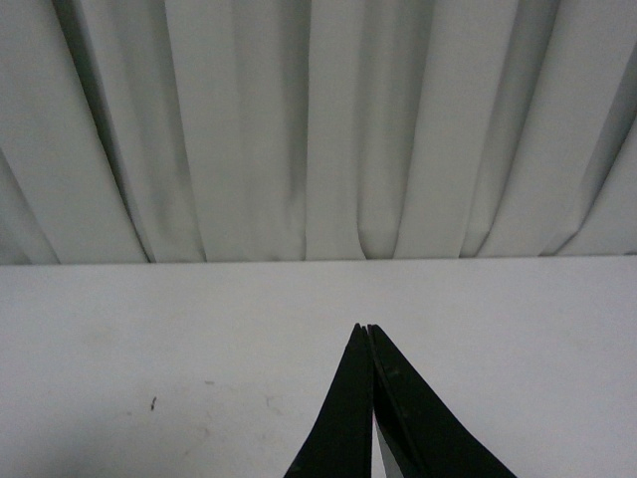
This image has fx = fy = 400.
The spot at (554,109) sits 437 millimeters from the camera.
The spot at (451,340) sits 443 millimeters from the camera.
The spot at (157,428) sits 351 millimeters from the camera.
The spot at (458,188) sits 490 millimeters from the camera.
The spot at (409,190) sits 493 millimeters from the camera.
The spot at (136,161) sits 449 millimeters from the camera.
